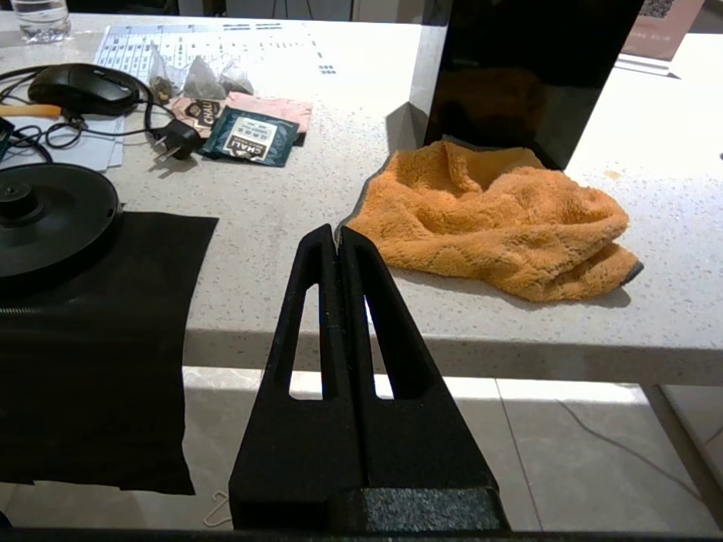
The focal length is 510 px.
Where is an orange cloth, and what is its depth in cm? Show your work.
Pixel: (492, 210)
Endpoints: (367, 185), (630, 250)
Size in the image = √((630 - 367)² + (250 - 185)²) = 271 px
True size ≈ 18.7 cm
Depth = focal length × true size / size in the image = 510 × 18.7 / 271 = 35.2 cm
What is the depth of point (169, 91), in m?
0.546
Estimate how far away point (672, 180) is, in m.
0.450
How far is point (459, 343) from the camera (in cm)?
30.2
